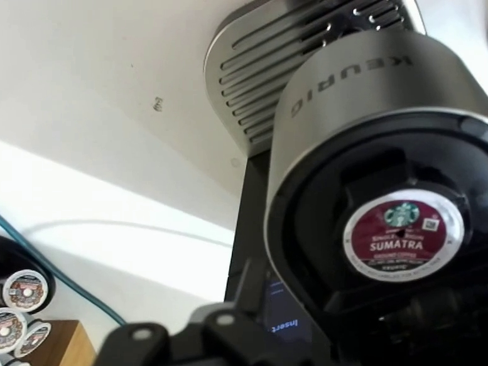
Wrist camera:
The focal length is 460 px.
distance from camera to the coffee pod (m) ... 0.200
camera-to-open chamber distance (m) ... 0.194
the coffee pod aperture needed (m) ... 0.051
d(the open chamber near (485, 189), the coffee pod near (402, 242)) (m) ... 0.041
